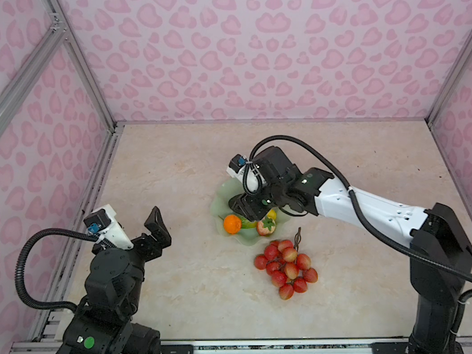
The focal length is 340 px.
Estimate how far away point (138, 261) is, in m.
0.609
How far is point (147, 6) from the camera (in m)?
0.942
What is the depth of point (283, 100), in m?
1.204
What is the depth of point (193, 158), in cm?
113.2
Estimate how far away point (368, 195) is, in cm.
56.7
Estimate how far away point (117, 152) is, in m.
1.159
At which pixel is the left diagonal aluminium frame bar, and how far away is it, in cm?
(55, 34), 90.4 cm
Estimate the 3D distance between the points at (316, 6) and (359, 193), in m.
0.610
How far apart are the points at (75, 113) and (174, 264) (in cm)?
57.0
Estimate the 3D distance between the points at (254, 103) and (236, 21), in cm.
31.0
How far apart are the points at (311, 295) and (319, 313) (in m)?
0.046
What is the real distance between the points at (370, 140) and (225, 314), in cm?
74.1
